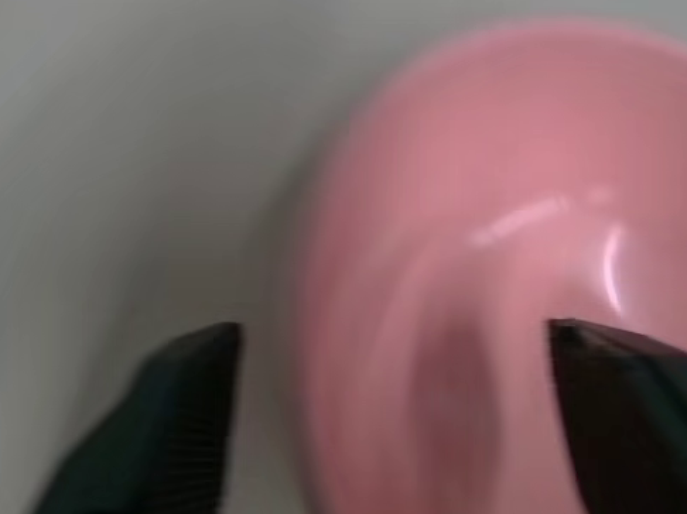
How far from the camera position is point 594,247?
0.444ft

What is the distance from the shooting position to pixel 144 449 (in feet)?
0.203

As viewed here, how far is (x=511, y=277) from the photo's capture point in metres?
0.128

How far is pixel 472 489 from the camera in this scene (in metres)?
0.113

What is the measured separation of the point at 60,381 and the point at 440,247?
0.090m

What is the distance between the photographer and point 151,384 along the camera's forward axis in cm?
7.1

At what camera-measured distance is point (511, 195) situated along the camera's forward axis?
0.131 m

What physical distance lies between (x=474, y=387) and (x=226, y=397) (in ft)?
0.185

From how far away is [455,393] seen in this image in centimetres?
11.9

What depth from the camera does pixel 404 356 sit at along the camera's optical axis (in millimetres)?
118

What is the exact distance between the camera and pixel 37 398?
0.119 meters

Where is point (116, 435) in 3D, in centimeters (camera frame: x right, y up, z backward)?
(-2.6, -2.1, -6.4)

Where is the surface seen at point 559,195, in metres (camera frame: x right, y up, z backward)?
(0.052, 0.015, -0.135)

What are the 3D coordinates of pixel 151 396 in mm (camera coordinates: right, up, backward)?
(-24, -17, -69)

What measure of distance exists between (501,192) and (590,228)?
0.025m
